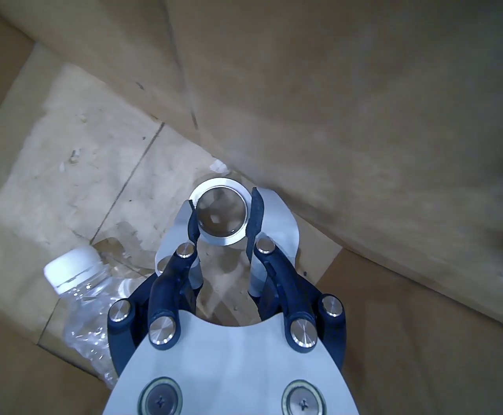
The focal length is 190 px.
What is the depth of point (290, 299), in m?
0.07
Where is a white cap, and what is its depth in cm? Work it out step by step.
Position in the image: (79, 264)
Endpoints: (65, 253), (81, 283)
Size in the image = √((81 - 65)² + (283 - 253)²) = 34 px
Actual size ≈ 2.1 cm
Depth = focal length · actual size / size in the image = 190 · 2.1 / 34 = 11.7 cm
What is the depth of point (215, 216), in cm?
15.0
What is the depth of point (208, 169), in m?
0.15
